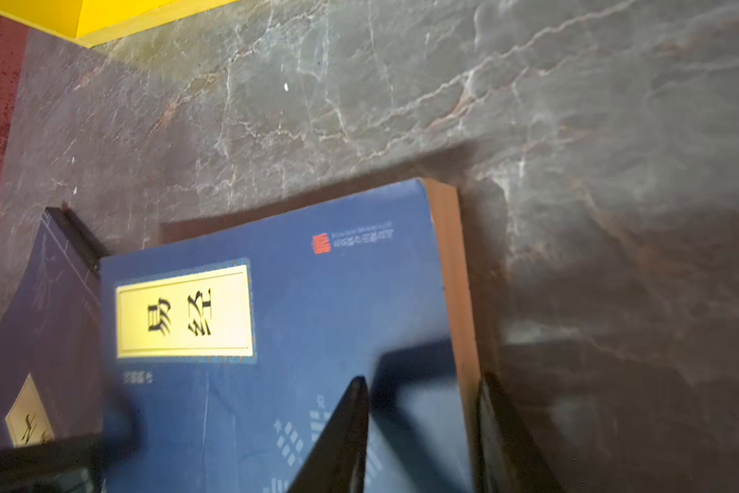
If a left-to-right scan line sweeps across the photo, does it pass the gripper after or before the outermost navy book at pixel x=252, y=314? After
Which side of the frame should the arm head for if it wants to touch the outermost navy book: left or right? Left
